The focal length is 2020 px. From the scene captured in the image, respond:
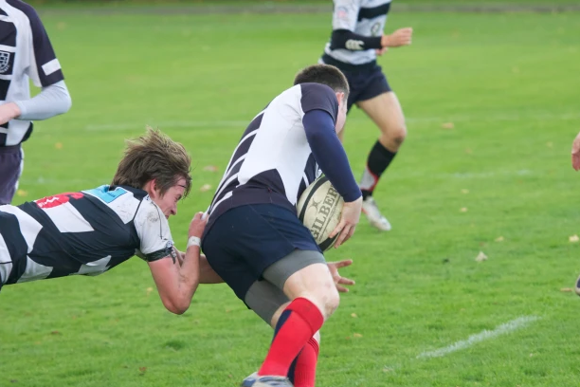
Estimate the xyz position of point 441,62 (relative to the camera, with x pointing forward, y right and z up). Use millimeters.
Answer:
(44860, 3364, 2921)

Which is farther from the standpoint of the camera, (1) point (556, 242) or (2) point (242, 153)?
(1) point (556, 242)

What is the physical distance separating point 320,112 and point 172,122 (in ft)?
70.7

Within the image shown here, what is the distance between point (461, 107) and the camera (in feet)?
105

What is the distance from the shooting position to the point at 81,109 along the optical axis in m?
35.0

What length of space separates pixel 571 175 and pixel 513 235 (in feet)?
15.1

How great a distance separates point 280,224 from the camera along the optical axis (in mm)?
9330

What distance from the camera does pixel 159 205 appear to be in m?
9.91

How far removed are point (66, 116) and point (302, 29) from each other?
95.9 feet

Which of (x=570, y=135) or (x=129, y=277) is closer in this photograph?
(x=129, y=277)

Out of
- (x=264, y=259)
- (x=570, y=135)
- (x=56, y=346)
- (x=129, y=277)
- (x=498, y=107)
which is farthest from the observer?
(x=498, y=107)

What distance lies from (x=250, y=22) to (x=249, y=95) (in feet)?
112

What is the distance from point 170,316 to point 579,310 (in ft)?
9.98

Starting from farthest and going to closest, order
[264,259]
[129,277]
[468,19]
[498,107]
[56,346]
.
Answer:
[468,19]
[498,107]
[129,277]
[56,346]
[264,259]

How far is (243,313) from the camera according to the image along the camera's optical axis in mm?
14415

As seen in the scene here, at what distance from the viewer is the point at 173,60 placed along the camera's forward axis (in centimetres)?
4932

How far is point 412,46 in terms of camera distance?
51.7 m

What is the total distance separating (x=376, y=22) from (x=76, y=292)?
4838 millimetres

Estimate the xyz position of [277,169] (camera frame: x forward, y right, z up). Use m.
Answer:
(9.69, -0.06, 0.12)

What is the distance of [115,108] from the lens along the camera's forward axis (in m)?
34.8

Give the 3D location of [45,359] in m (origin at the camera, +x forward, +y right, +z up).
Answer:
(12.88, -1.56, -1.06)

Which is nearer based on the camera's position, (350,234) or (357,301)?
(350,234)

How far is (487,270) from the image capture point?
1558 centimetres
